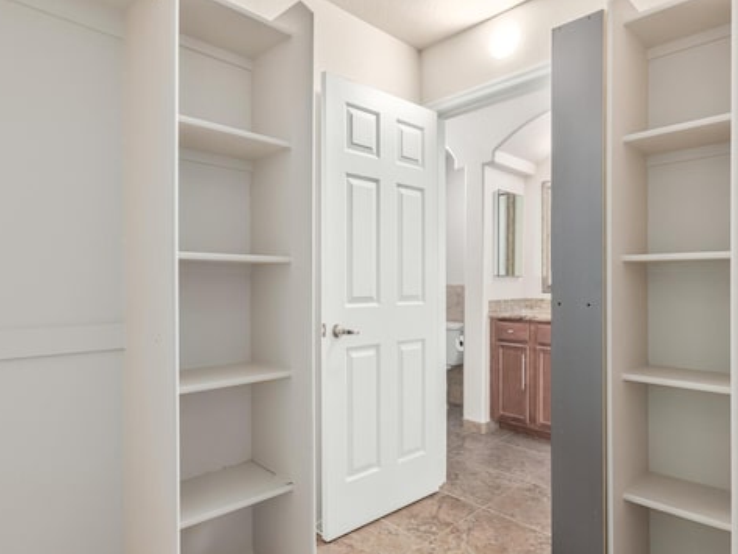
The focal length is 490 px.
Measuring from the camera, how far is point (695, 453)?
6.12ft

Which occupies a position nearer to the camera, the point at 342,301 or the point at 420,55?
the point at 342,301

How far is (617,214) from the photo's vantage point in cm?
172

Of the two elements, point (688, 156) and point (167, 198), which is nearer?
point (167, 198)

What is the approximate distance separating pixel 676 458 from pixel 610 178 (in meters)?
1.12

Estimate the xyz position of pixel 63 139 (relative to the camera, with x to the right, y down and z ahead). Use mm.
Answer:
(-985, -440, 1539)

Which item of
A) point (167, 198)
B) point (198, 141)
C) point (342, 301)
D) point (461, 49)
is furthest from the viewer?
point (461, 49)

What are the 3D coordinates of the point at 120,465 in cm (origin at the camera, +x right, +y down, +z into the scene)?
(-86, 66, 163)

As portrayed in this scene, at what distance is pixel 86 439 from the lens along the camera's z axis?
1.56 metres

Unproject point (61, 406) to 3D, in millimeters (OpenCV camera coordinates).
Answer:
(-988, 417, 1508)

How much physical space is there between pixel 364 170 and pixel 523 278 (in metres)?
2.65

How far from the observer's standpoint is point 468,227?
13.5 feet

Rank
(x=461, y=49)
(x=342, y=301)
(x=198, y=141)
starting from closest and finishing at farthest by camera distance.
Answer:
(x=198, y=141) < (x=342, y=301) < (x=461, y=49)

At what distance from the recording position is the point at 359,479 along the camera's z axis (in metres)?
2.34

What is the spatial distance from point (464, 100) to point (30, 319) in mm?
2262

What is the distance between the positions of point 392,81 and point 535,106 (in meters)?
1.39

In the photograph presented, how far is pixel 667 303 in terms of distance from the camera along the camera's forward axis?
1939 millimetres

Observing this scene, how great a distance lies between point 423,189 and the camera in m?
2.71

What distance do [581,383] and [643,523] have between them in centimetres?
70

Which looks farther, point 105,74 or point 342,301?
point 342,301

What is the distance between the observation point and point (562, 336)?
1801 mm

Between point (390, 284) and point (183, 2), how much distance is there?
150 centimetres

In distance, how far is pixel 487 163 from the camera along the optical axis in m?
4.05
